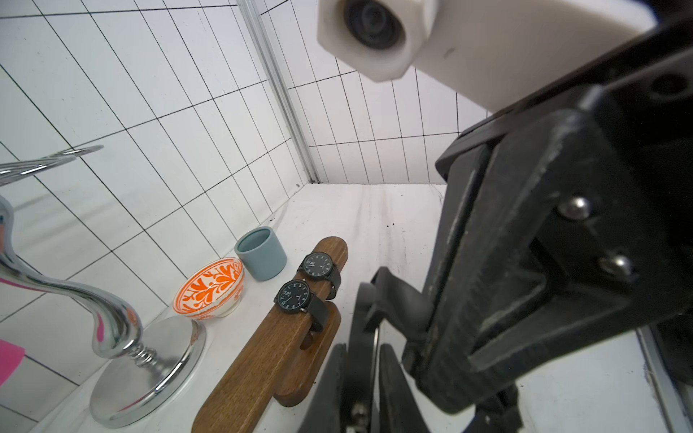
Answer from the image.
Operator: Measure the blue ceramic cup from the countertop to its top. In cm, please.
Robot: 6
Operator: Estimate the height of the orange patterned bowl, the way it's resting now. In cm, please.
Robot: 5
